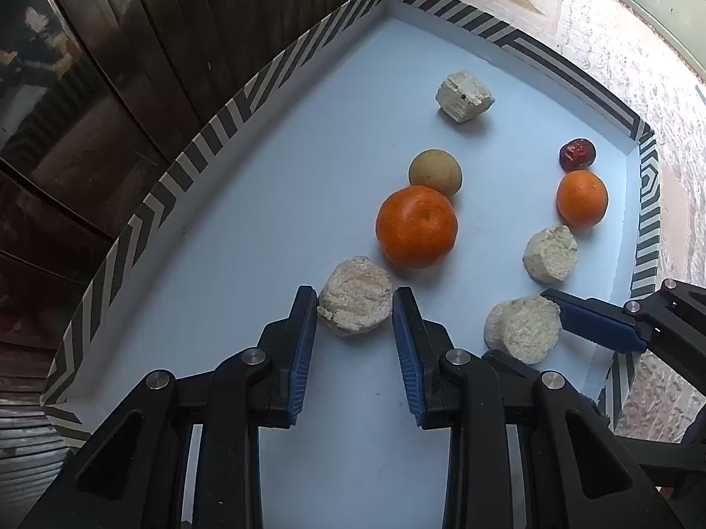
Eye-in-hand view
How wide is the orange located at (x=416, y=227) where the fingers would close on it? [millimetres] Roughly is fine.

33 mm

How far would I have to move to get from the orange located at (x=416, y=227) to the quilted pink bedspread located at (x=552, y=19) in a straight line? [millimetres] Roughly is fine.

313 mm

